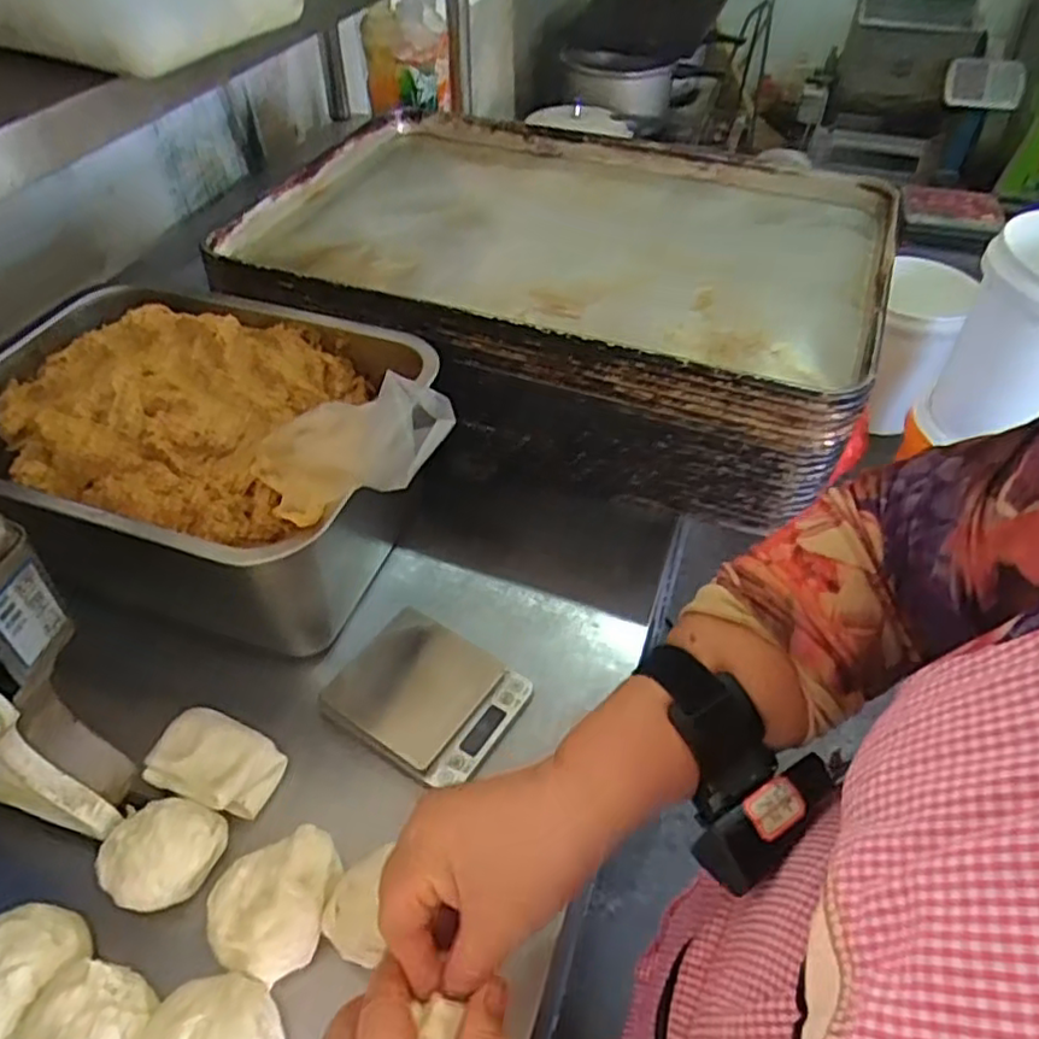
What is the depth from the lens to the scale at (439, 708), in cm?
55.6
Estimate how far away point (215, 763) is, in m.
0.492
